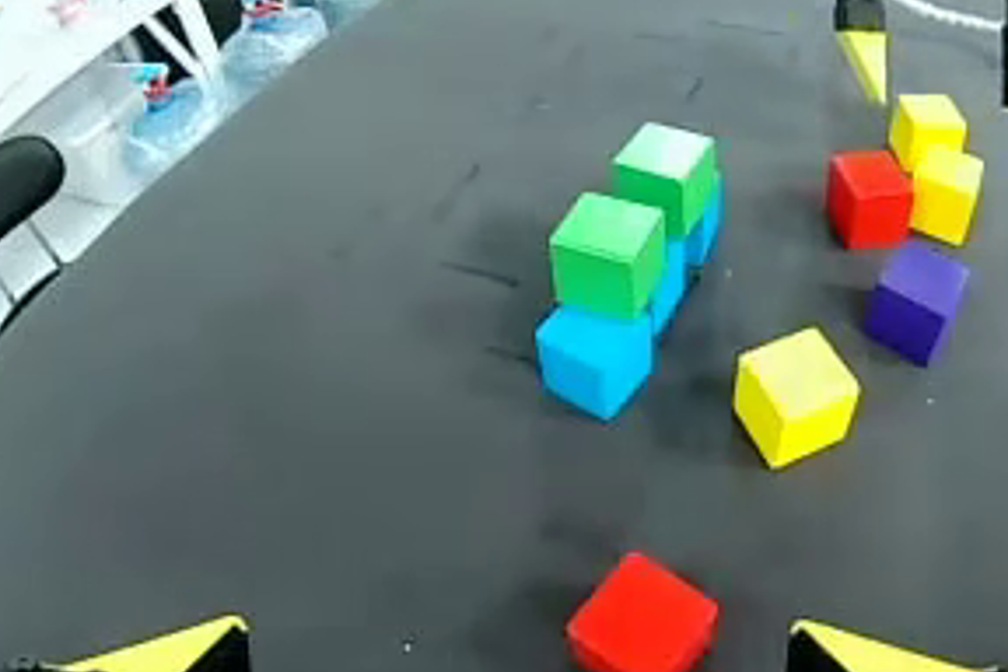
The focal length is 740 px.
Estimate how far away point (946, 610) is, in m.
0.20
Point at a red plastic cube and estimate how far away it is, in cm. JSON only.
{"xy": [638, 635], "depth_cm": 18.4}
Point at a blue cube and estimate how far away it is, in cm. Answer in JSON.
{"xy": [593, 355], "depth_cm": 24.5}
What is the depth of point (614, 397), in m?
0.26
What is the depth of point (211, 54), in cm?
154.4
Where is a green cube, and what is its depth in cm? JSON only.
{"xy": [607, 250], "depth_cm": 23.5}
